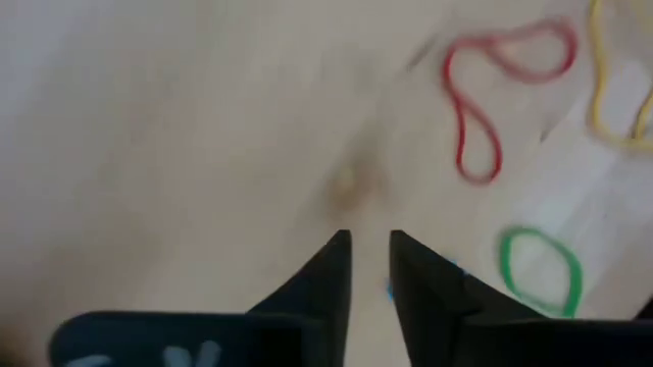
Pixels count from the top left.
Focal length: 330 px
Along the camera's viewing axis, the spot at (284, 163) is 7 inches out.
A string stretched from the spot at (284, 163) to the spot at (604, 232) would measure 8 inches.
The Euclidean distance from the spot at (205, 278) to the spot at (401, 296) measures 5 inches.
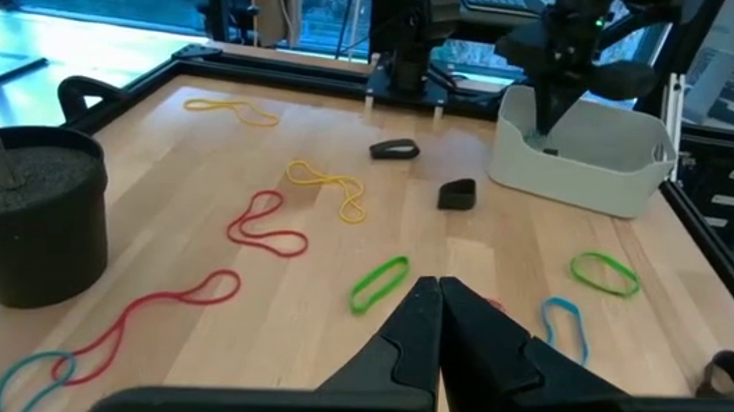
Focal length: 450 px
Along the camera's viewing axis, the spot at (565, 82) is 19 inches out.
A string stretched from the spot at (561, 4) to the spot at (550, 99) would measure 4 inches.
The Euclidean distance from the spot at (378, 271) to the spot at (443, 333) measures 13 inches.
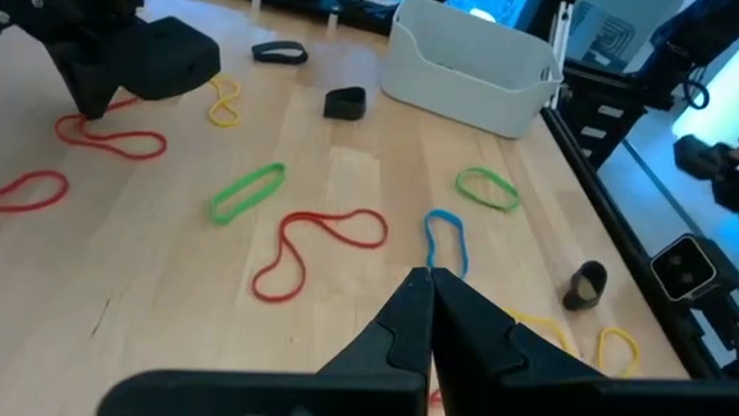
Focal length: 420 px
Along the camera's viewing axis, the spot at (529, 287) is 13 inches out.
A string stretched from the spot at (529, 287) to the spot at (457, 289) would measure 10 inches.
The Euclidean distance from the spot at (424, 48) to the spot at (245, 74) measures 10 inches.
